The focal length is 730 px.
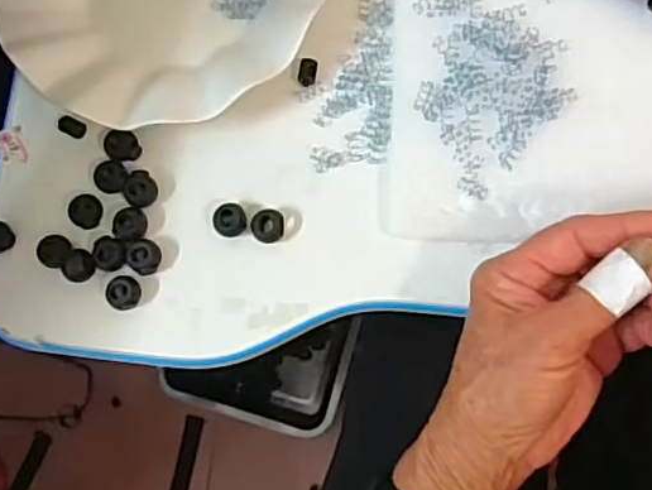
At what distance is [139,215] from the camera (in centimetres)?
39.3

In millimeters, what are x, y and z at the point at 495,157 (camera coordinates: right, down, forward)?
(87, -45, 370)

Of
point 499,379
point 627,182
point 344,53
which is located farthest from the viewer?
point 344,53

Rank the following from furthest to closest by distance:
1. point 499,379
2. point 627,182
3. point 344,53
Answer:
point 344,53 > point 627,182 > point 499,379

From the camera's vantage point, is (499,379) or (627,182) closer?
(499,379)

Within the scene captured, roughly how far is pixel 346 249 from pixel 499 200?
0.271 ft

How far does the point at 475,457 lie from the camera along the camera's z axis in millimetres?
315

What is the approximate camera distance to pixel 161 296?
0.391 meters

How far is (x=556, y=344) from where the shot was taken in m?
0.296

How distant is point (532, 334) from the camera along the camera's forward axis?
0.303 metres

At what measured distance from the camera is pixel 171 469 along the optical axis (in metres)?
1.029

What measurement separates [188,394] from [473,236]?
684 mm

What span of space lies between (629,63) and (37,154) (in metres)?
0.325

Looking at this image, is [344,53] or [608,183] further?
[344,53]

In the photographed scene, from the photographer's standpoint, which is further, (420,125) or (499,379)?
(420,125)

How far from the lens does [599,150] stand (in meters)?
0.365

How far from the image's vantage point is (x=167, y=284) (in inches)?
15.41

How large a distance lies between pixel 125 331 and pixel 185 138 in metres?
0.109

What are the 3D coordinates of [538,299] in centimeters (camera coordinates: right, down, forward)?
(9.4, 2.4, 32.1)

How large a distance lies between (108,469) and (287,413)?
27.6cm

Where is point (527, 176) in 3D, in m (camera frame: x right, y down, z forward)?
(0.102, -0.035, 0.368)

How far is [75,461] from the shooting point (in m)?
1.048

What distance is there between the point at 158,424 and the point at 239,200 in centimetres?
73.3
